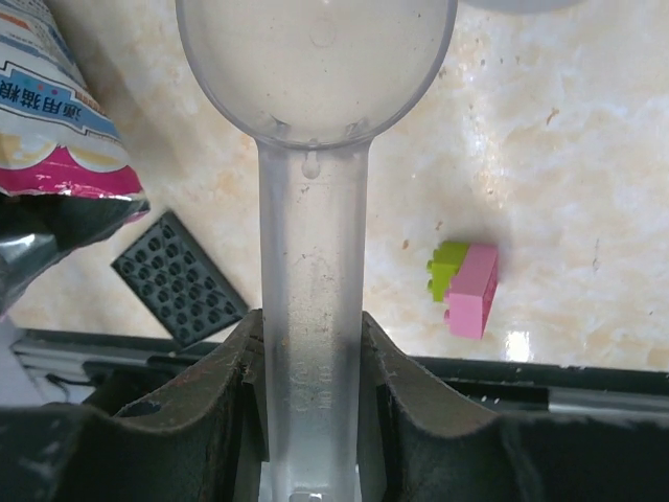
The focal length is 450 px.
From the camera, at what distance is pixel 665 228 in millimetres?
265

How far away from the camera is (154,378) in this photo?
0.59 m

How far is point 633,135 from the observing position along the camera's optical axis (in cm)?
25.0

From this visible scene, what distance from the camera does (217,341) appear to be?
507 mm

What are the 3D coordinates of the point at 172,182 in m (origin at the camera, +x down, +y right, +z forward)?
(-0.063, -0.149, 0.415)

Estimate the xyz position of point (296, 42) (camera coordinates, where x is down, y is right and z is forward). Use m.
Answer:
(-0.039, -0.007, 0.085)

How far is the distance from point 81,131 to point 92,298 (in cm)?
31.7

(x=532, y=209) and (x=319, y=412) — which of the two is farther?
(x=532, y=209)

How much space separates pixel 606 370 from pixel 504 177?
0.544 feet

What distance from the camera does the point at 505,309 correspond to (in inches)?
13.16

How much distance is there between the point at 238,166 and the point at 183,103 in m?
0.07

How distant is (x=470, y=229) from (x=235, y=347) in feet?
0.80

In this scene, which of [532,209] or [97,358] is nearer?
[532,209]

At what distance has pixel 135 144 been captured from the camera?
0.41 meters

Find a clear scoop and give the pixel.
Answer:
(313, 260)

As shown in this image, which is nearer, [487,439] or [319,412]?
[487,439]

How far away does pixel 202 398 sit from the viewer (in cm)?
7.8

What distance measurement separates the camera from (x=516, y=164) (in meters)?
0.28
